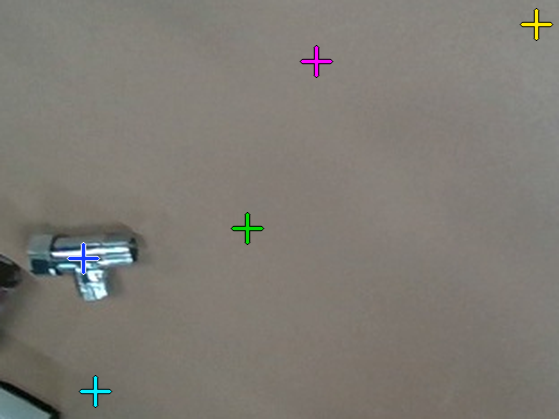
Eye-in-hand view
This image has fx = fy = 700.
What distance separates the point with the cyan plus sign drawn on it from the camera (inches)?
18.5
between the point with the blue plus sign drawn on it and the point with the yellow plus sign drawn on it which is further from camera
point with the blue plus sign drawn on it
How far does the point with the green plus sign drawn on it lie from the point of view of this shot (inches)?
16.4
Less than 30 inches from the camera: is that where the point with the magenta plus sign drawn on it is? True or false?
true
